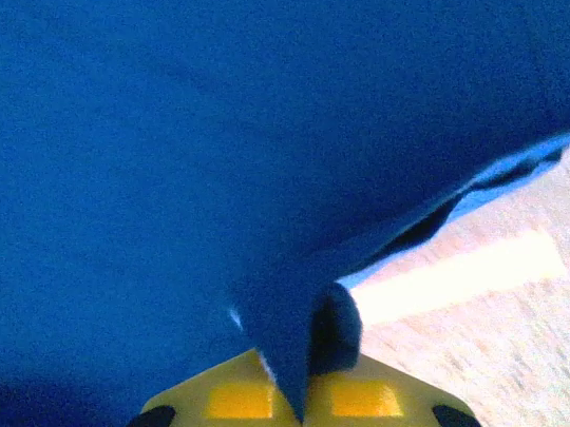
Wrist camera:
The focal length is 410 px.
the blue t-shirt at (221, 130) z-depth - 19.4 cm.
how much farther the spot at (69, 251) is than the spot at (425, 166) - 4.7 cm.
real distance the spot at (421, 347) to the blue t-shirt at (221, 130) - 14.8 cm.
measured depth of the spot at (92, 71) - 20.0 cm.
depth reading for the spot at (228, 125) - 19.2 cm.
